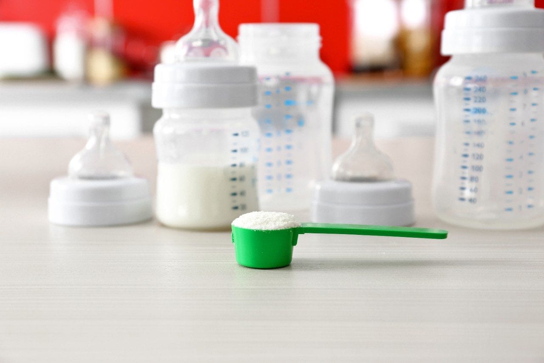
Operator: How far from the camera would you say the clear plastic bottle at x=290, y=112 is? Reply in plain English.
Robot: 74.7 cm from the camera.
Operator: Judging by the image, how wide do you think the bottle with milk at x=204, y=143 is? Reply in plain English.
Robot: Somewhere near 6.4 cm.
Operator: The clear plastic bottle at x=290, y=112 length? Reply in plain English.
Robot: I'd put the clear plastic bottle at x=290, y=112 at 13.3 cm.
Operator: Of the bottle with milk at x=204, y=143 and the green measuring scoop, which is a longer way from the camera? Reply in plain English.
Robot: The bottle with milk is further away.
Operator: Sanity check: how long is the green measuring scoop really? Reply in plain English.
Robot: I'd guess 11.6 cm.
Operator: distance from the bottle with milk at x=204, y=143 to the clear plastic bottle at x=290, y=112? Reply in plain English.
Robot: About 9.2 cm.
